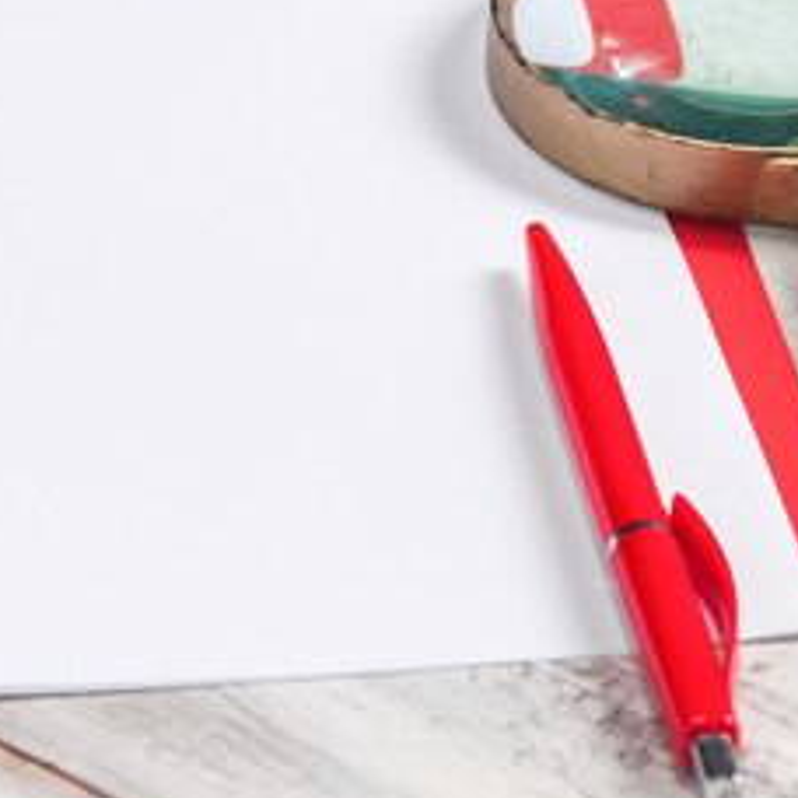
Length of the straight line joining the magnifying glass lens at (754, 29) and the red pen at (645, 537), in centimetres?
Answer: The distance is about 10.9 centimetres.
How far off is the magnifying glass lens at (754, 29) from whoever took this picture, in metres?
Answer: Looks like 0.743 metres.
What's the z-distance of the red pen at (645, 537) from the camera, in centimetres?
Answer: That's 66.8 centimetres.
